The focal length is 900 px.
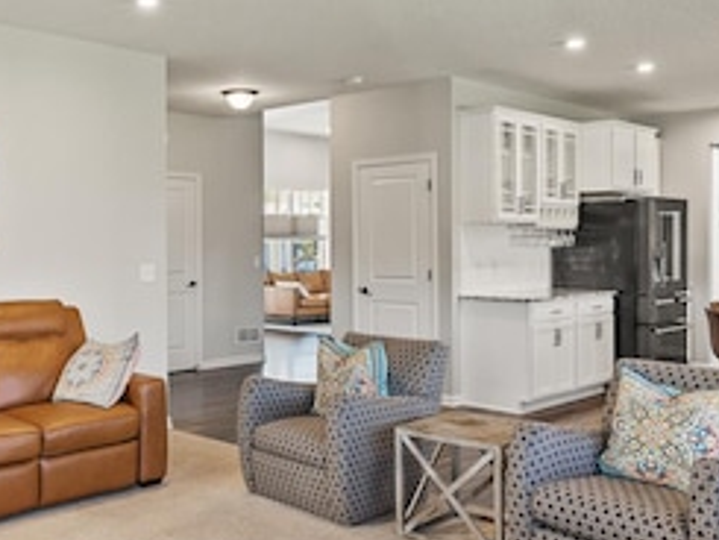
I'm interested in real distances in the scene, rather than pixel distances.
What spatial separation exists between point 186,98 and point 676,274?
4.65 metres

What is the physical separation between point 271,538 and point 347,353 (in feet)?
3.38

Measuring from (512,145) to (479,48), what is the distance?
137 cm

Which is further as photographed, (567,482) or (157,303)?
(157,303)

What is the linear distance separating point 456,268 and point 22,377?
3.84 m

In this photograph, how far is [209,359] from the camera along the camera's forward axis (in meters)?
8.70

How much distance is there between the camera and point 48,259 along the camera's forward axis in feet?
17.5

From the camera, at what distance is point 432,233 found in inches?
291

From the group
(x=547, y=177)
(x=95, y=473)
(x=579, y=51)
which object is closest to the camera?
(x=95, y=473)

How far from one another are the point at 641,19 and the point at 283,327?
24.9 ft

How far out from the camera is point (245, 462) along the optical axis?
14.6ft

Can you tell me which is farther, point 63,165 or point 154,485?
point 63,165

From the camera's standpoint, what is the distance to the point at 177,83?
23.0ft

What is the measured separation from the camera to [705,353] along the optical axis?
31.1 feet

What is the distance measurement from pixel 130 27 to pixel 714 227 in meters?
6.46

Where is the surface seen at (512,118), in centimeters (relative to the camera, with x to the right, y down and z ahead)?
(114, -120, 742)

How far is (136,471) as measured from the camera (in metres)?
4.44

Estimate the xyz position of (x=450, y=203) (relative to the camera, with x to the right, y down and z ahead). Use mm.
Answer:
(656, -518, 7250)

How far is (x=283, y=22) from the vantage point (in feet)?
17.4

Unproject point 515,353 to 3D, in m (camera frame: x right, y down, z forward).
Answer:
(1.12, 0.63, 7.13)

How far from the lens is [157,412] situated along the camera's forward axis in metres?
4.47

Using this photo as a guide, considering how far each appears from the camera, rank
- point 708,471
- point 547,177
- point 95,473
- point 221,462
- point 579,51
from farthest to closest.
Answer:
point 547,177 → point 579,51 → point 221,462 → point 95,473 → point 708,471

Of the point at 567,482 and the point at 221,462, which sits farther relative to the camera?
the point at 221,462
